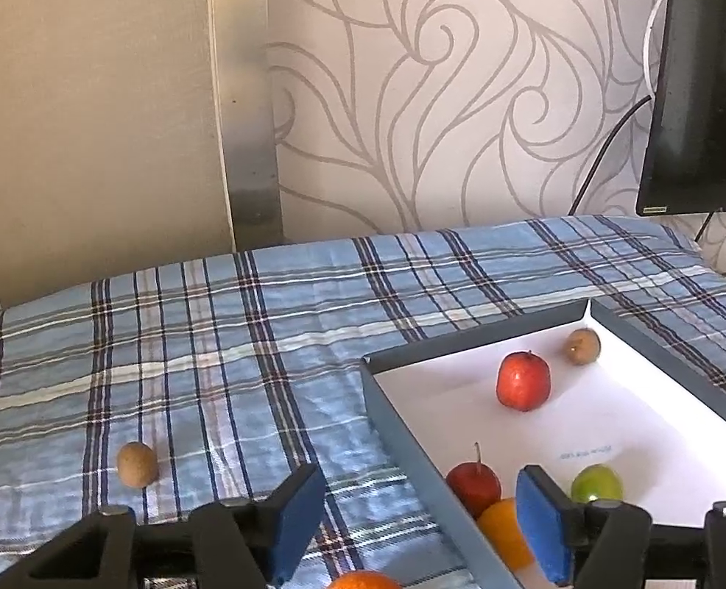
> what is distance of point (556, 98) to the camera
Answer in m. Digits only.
0.633
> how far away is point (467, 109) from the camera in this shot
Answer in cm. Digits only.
61.5
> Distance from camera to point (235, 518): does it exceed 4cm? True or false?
true
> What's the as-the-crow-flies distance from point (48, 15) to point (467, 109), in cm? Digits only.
46.9
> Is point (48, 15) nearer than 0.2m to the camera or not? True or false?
false
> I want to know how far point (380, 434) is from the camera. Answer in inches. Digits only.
12.0
